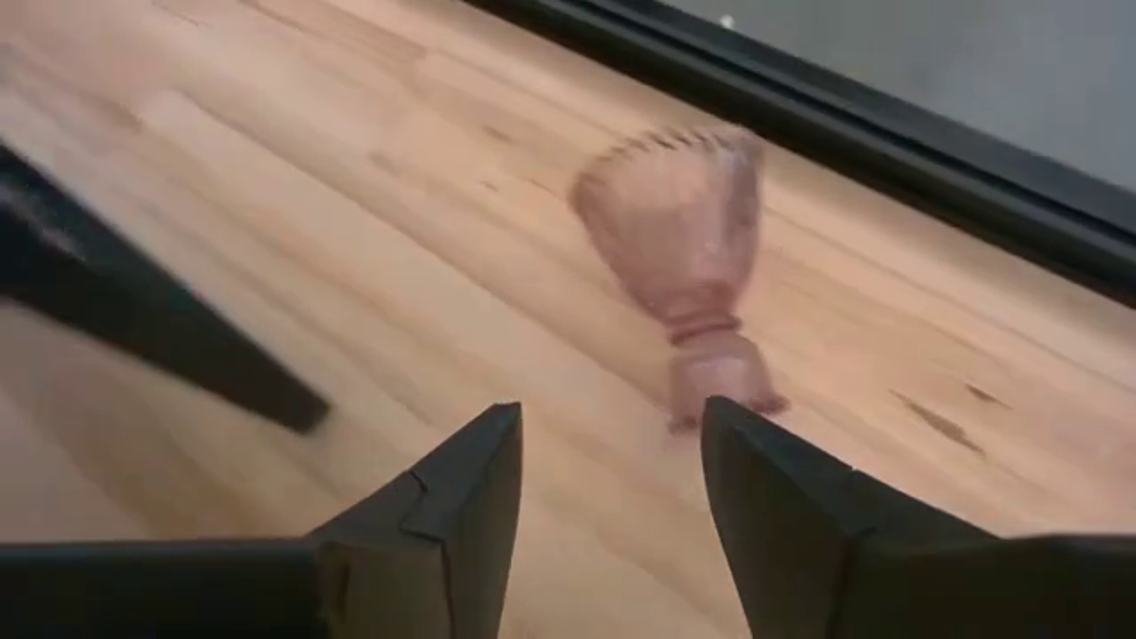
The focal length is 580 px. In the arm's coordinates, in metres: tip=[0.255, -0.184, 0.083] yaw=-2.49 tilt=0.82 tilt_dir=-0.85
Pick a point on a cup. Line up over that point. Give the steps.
Cup: at (684, 249)
Spot straight below the gripper: (615, 506)
Gap right in the image ~ 0.025 m
Gap up in the image ~ 0.075 m
Image right, in the arm's axes = (cos(yaw), sin(yaw)) = (cos(-2.49), sin(-2.49)) = (-0.795, -0.606)
Image up, in the arm's axes = (-sin(yaw), cos(yaw)) = (0.606, -0.795)
Move = gap right * image right + gap up * image up = 0.025 * (-0.795, -0.606) + 0.075 * (0.606, -0.795) = (0.026, -0.075) m
Goal = tip + move = (0.255, -0.184) + (0.026, -0.075) = (0.281, -0.259) m
Distance to move = sqrt(0.026**2 + (-0.075)**2) = 0.079 m
Already lined up (within 0.02 m)? 0.079 >= 0.02, so no
